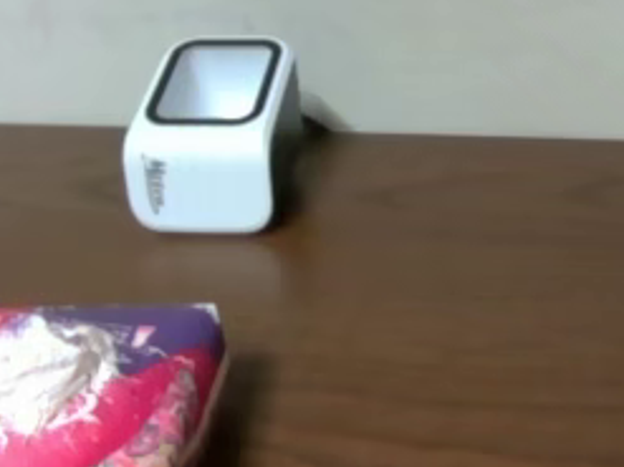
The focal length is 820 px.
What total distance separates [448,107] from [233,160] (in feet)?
0.624

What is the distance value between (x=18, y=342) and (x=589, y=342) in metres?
0.244

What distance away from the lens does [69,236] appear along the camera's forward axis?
0.533 m

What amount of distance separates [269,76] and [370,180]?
3.75 inches

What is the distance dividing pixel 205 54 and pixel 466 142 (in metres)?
0.190

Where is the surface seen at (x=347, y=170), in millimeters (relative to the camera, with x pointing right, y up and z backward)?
(27, 43, -577)

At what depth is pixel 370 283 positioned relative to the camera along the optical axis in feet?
1.468

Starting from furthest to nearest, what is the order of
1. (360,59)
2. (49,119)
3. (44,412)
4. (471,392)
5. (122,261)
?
(49,119) → (360,59) → (122,261) → (471,392) → (44,412)

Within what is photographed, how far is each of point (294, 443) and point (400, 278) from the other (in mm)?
130

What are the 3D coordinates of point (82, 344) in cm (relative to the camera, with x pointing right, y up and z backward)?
(-8.0, -4.0, -31.6)

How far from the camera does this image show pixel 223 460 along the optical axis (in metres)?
0.346

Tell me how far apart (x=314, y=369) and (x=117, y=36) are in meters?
0.362

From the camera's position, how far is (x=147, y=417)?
29.2cm

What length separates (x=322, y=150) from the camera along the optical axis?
0.612m

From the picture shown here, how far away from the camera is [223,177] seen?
49.3 cm

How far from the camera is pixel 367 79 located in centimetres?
60.8

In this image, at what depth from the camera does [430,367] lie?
379 mm

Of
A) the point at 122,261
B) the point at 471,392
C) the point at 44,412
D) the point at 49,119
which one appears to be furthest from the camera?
the point at 49,119

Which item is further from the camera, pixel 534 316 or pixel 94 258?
pixel 94 258

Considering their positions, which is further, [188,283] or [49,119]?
[49,119]

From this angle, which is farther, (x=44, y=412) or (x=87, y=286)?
(x=87, y=286)

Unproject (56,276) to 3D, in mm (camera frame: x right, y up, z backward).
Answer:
(-139, -25, -495)

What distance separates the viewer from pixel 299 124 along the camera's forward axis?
583 millimetres
